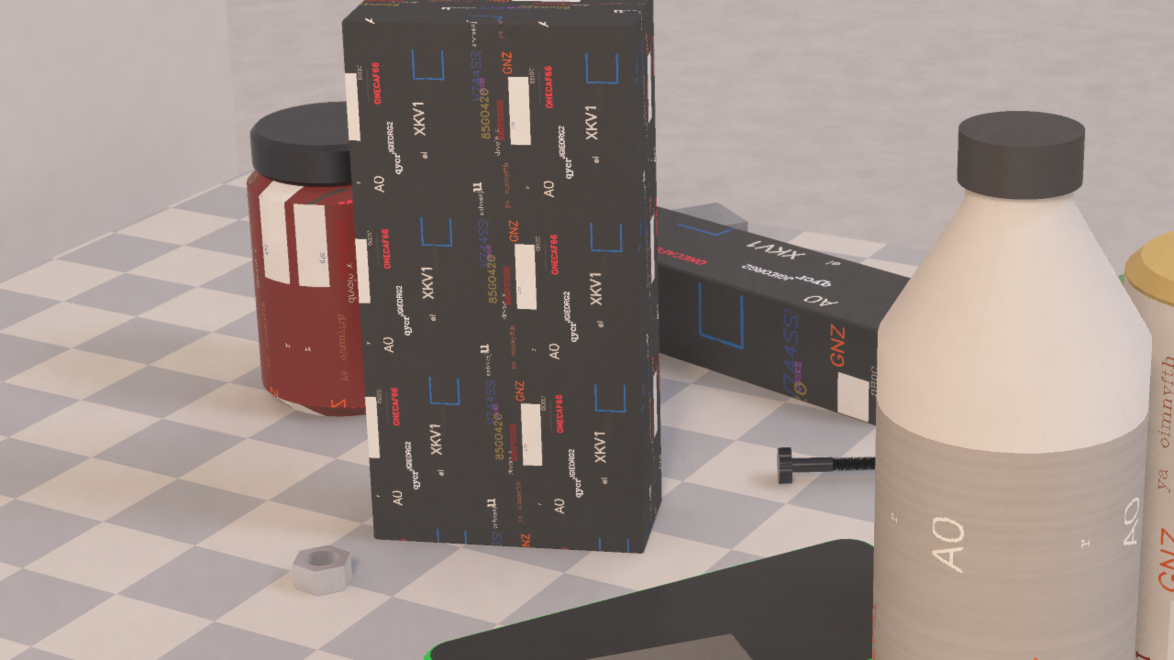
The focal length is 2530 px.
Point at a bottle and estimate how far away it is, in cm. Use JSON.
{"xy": [1011, 421], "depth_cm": 59.7}
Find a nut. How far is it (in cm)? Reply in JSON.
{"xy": [322, 570], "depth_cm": 76.5}
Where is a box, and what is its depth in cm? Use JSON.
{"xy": [507, 269], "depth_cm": 76.2}
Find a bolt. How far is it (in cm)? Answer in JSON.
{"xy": [817, 465], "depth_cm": 83.2}
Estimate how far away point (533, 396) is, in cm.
77.5
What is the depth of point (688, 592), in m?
0.746
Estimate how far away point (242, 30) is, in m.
4.064
